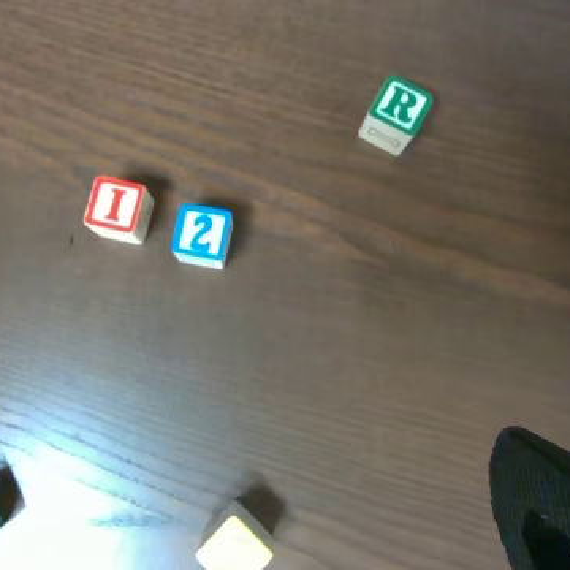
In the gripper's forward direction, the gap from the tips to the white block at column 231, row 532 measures 4.6 inches.
